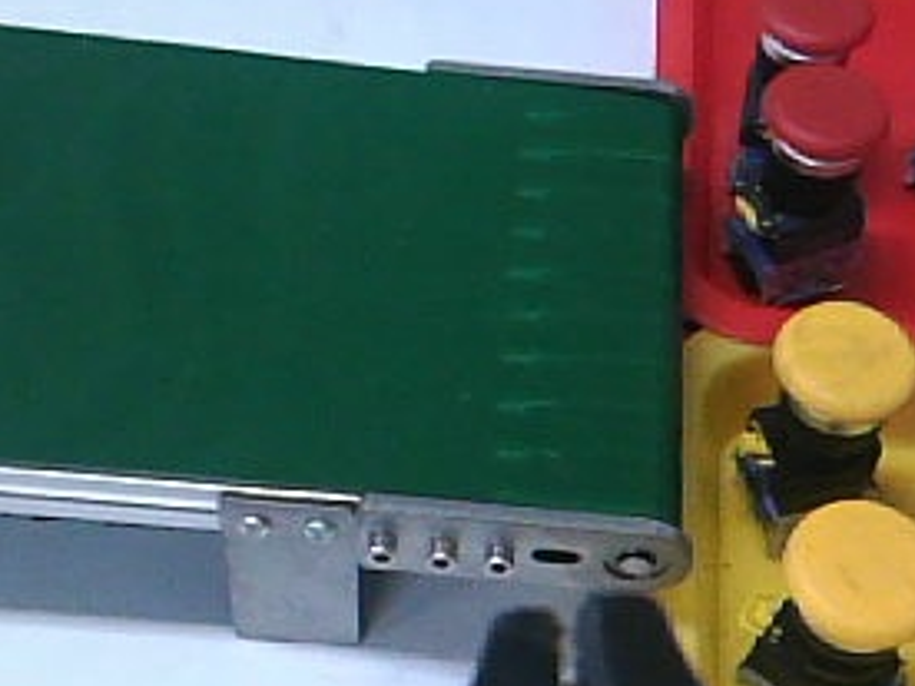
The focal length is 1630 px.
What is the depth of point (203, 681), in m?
0.431
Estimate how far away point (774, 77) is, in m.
0.518
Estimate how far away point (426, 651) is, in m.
0.442
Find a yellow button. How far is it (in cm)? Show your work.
Pixel: (860, 558)
Opposite edges: (863, 502), (863, 651)
Apparent size = 651 - 502 = 149 px
Actual size ≈ 3.6 cm
Depth = focal length × actual size / apparent size = 1630 × 3.6 / 149 = 39.4 cm
